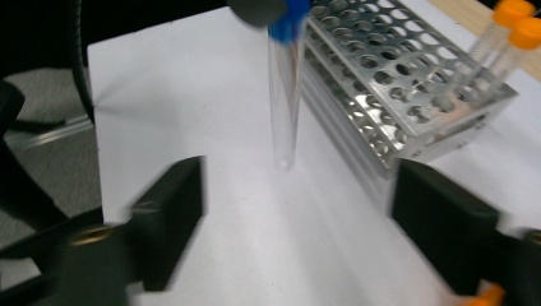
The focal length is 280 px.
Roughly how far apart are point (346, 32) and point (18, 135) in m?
1.567

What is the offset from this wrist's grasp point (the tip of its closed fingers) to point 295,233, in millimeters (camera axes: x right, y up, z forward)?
(14, -64, 138)

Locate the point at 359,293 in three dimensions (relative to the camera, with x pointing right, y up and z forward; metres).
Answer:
(0.072, -0.113, 0.221)

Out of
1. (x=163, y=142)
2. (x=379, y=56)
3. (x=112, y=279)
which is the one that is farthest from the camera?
(x=163, y=142)

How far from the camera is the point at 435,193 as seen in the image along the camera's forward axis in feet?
0.232

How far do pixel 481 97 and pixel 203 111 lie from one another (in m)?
0.276

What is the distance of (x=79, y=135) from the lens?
1231 millimetres

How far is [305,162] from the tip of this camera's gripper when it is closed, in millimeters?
178

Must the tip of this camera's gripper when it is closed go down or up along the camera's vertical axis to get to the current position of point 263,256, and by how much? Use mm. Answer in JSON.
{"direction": "down", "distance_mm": 82}

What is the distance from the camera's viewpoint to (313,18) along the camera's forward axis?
0.299 metres

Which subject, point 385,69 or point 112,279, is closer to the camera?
point 112,279

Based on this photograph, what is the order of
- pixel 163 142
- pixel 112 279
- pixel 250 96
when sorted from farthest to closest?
pixel 250 96 → pixel 163 142 → pixel 112 279

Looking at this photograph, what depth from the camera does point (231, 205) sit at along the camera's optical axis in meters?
0.269

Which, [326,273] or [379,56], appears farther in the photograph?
[379,56]

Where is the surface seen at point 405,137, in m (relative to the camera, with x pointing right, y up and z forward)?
(0.112, 0.014, 0.227)

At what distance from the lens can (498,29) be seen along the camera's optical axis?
0.666 feet

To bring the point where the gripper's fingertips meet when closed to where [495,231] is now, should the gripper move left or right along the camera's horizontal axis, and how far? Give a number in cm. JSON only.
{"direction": "right", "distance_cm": 4.0}

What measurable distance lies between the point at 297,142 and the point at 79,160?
1203mm

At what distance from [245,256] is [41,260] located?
12.21 inches

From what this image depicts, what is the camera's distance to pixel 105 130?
0.331 m

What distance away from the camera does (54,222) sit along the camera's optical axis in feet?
1.631

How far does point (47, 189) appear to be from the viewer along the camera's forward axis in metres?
1.108

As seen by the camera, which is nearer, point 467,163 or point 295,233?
point 295,233

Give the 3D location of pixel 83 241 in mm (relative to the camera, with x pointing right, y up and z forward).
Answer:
(-42, -20, 62)

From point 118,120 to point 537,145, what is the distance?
1.517 ft

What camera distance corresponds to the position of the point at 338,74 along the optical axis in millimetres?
288
